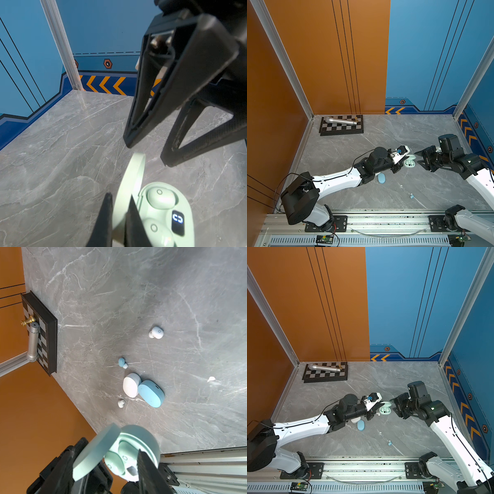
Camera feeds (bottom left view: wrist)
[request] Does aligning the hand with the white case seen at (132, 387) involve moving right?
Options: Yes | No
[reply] Yes
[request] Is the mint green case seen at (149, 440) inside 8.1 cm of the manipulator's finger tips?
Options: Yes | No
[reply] Yes
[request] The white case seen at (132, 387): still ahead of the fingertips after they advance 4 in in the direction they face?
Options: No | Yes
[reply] Yes
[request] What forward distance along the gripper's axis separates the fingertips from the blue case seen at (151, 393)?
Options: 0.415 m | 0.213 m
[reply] 0.213 m
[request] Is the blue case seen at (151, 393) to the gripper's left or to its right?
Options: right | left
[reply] right
